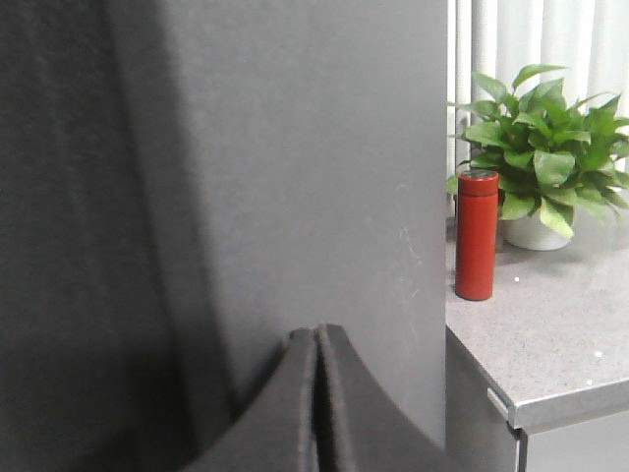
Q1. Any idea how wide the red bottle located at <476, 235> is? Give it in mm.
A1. 61

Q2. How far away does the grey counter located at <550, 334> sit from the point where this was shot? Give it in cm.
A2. 73.7

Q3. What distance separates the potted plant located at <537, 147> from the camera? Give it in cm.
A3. 88.1

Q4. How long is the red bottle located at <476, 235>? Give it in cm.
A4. 22.6

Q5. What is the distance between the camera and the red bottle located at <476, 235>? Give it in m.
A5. 0.801

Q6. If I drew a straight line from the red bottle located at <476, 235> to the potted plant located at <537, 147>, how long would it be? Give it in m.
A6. 0.223

